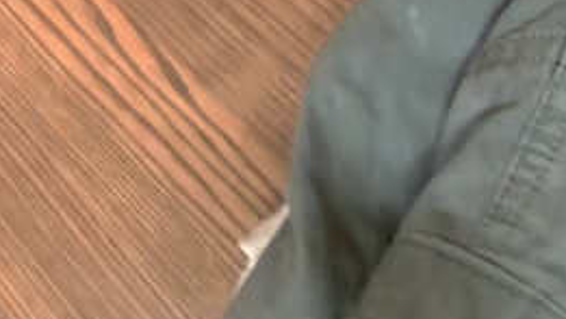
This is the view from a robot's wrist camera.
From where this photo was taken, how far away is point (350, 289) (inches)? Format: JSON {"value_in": 8.1}
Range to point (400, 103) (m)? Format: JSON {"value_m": 0.215}
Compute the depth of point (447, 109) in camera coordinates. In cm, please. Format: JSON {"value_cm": 21.5}
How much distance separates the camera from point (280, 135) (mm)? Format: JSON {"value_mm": 294}
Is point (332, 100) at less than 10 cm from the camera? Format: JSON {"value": false}
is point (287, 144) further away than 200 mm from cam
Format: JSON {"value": true}
